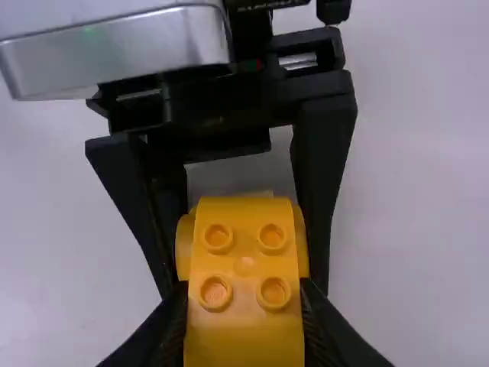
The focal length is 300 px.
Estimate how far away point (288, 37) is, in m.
0.11
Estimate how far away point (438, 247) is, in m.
0.14
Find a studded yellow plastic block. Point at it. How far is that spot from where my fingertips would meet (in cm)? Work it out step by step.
Where the fingertips would meet: pixel (247, 297), depth ≈ 9.5 cm
Studded yellow plastic block: pixel (244, 256), depth ≈ 8.7 cm
Ahead = object depth − fingertip depth = 8.7 − 9.5 = -0.8 cm
Right of the fingertips ≈ -0.1 cm
Down from the fingertips ≈ -1.5 cm
Straight-line distance = √(ahead² + right² + down²) = √((-0.8)² + (-0.1)² + (-1.5)²) = 1.7 cm
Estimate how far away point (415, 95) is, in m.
0.20
